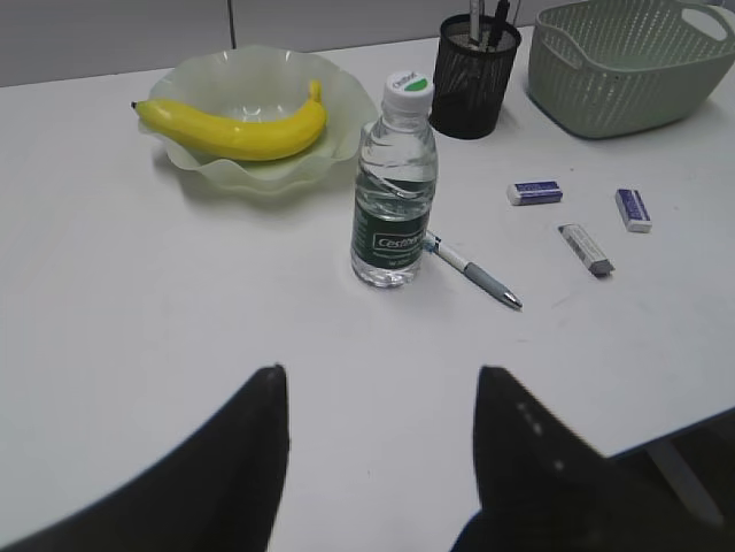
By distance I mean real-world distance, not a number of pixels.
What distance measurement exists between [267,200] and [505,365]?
0.845 ft

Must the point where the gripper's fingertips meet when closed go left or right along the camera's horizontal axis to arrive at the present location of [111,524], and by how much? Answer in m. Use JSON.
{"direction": "left", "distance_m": 0.032}

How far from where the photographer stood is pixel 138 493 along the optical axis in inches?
2.88

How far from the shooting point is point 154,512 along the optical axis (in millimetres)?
69

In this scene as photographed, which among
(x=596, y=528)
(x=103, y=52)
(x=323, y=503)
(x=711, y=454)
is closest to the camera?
(x=596, y=528)

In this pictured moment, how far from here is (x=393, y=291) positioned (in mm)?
458

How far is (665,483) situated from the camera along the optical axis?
3.281 ft

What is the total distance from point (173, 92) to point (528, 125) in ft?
1.243

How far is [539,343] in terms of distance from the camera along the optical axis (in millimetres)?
433

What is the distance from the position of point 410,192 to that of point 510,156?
0.823ft

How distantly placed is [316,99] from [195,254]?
0.214 metres

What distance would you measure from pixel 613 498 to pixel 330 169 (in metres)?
0.472

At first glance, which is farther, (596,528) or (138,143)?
(138,143)

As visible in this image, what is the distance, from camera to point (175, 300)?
43.7 cm

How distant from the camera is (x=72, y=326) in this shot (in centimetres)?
41.5

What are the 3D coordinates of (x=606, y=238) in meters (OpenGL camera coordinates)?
(0.218, 0.015, -0.517)

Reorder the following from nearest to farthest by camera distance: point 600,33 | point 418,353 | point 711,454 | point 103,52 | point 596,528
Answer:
point 596,528 → point 418,353 → point 103,52 → point 600,33 → point 711,454

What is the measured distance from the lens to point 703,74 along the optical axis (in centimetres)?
58.7

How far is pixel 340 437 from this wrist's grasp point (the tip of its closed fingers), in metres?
0.266

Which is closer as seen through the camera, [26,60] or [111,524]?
[111,524]

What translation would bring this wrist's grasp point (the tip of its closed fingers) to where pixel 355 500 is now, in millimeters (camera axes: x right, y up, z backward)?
(-10, -117, -224)

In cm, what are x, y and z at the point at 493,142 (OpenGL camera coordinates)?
(13.5, 12.2, -60.9)

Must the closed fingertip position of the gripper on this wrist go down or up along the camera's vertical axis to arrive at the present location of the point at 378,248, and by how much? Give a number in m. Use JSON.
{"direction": "up", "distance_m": 0.036}

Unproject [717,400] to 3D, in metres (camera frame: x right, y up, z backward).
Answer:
(0.251, -0.105, -0.410)

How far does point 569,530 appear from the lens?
6.7cm

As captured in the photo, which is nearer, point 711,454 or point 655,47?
point 655,47

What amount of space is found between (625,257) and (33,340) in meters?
0.478
